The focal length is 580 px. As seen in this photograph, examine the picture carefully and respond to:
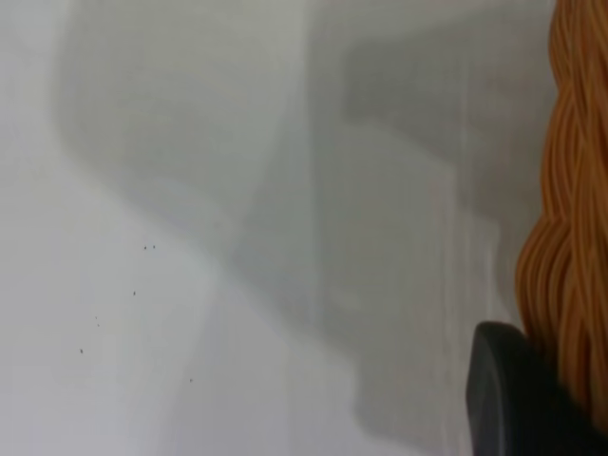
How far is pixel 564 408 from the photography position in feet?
0.312

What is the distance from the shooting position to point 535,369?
106 mm

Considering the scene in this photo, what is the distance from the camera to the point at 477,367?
4.89 inches

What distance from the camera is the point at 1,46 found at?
24.6 centimetres

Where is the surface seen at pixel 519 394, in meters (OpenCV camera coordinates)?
(0.035, 0.027, 0.098)

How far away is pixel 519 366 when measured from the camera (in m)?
0.107

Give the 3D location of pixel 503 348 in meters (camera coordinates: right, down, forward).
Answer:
(0.038, 0.022, 0.114)

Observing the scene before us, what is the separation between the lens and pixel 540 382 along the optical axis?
102mm

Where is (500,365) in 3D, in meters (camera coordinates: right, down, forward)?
(0.035, 0.024, 0.107)

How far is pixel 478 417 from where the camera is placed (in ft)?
0.399

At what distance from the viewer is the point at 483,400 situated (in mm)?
117

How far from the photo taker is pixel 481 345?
0.123 m

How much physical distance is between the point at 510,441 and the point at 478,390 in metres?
0.038
